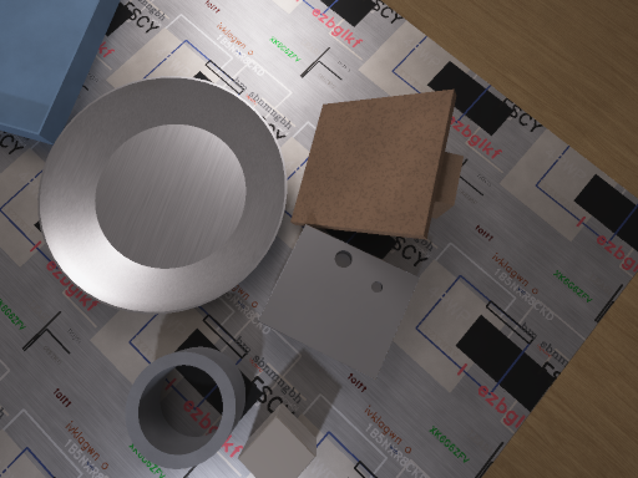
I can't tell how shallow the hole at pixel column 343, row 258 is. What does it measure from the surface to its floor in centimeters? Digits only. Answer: 2.0
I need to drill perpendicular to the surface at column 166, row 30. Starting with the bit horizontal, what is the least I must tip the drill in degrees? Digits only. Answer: 90
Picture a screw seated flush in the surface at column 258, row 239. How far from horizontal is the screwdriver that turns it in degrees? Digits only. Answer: 64
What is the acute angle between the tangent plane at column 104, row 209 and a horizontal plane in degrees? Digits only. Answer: 0
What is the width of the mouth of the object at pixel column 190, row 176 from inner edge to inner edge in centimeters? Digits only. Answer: 25.8
